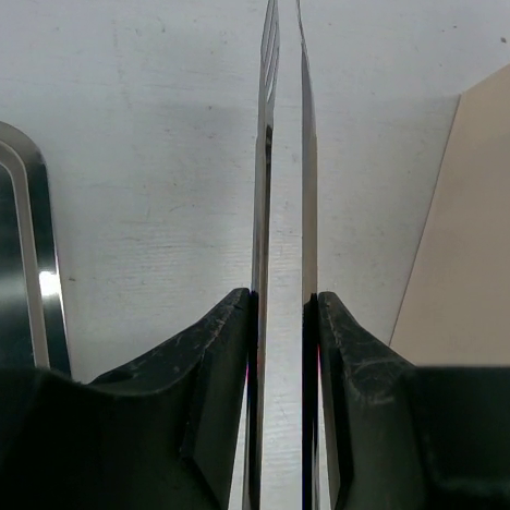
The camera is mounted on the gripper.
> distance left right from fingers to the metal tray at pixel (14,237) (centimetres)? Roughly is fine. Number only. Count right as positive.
-16
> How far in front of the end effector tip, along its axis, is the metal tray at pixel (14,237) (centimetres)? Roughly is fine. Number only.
8
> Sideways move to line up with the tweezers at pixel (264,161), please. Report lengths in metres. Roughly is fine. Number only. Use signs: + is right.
-0.02
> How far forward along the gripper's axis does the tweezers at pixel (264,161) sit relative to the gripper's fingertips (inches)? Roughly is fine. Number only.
7
